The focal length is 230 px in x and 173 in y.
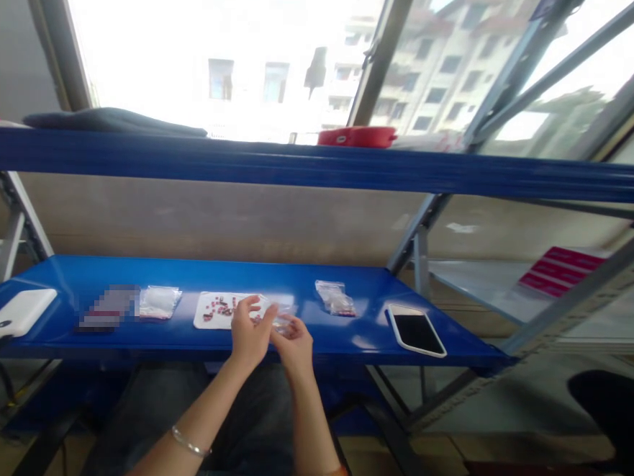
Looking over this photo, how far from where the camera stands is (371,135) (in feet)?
0.945

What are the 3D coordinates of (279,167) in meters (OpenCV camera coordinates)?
(-0.037, -0.093, 0.230)

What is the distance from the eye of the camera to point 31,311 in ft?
0.929

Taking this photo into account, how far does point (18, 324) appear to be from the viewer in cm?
24.7

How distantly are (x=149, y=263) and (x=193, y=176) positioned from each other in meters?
0.682

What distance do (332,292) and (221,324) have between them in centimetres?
28.6

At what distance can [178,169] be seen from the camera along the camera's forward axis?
0.206 metres

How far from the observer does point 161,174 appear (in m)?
0.202

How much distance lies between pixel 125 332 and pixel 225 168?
454 mm

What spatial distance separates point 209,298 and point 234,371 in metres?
0.261

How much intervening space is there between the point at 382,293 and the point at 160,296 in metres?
0.749

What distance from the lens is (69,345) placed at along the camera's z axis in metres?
0.299

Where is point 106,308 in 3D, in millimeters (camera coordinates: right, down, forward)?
(-435, 198, 367)

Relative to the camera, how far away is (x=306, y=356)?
0.345 metres

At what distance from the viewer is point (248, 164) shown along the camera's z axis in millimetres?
221

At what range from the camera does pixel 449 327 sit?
2.201 ft

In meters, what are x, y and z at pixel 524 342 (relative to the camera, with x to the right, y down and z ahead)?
(0.361, 0.261, 0.567)
